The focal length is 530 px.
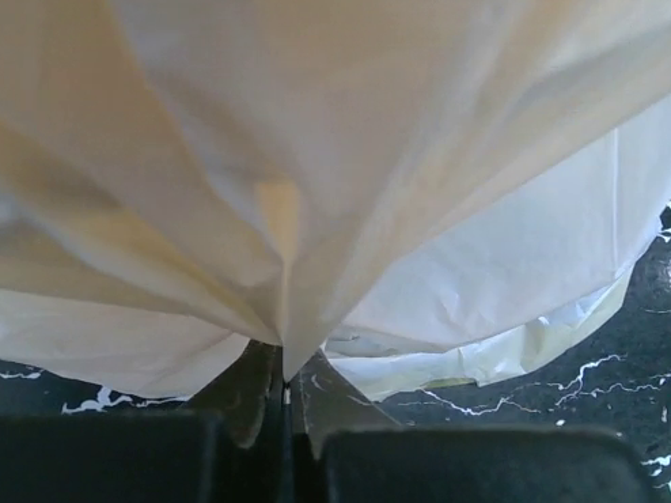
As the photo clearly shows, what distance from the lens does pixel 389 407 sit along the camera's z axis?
10.12 inches

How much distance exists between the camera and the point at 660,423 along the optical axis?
0.891 ft

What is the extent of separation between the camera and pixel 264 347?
0.392 ft

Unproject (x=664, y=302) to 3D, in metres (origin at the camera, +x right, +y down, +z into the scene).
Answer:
(0.172, 0.027, 0.286)

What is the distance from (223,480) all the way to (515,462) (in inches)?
0.87

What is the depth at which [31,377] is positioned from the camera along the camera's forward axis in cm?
24.0

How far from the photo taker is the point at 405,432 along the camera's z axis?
3.4 centimetres

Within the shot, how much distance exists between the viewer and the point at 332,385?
0.098m

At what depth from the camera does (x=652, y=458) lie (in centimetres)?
26.7

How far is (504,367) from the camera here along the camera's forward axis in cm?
25.6

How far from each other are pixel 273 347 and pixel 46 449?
0.290 ft

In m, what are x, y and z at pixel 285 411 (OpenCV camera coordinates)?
(-0.008, 0.027, 0.087)

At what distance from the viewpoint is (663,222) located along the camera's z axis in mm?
296

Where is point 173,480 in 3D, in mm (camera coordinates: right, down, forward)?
(-10, 14, 31)
